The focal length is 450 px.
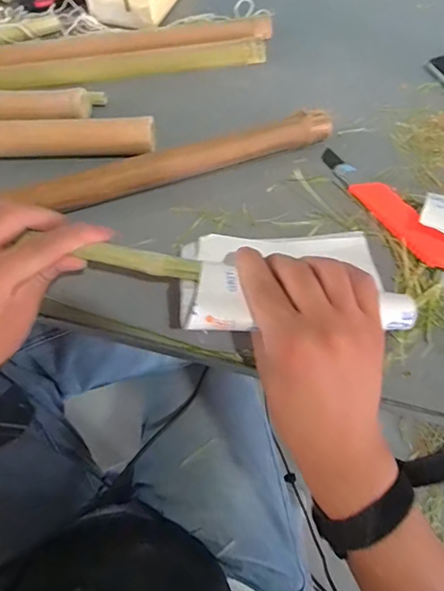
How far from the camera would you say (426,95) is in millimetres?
444

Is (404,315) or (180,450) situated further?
(180,450)

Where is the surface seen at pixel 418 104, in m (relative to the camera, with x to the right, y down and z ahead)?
(0.211, -0.206, 0.439)

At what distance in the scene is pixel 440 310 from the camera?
34.8 cm

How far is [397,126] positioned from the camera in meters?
0.429

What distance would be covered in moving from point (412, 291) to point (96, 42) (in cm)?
43.9

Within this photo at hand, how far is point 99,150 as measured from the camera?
414 millimetres

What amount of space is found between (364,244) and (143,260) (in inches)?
7.40

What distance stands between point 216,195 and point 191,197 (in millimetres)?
23

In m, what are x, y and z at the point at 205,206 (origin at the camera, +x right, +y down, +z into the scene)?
(-0.015, -0.082, 0.397)

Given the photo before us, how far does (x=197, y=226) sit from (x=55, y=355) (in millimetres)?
253

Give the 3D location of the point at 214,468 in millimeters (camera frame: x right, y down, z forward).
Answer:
(-6, 182, 524)

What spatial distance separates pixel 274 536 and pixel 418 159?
16.44 inches

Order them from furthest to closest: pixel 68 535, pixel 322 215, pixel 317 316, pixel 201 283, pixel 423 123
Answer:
1. pixel 68 535
2. pixel 423 123
3. pixel 322 215
4. pixel 201 283
5. pixel 317 316

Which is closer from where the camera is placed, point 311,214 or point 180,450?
point 311,214

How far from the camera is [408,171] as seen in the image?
16.01 inches

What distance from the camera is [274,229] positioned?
38.7 cm

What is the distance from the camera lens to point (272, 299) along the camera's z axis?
0.283 meters

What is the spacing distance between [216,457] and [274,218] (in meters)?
0.286

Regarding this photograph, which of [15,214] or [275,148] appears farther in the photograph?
[275,148]

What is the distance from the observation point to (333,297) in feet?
0.917

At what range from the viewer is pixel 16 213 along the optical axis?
0.305m

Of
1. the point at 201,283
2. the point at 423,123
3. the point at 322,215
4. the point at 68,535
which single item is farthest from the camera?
the point at 68,535
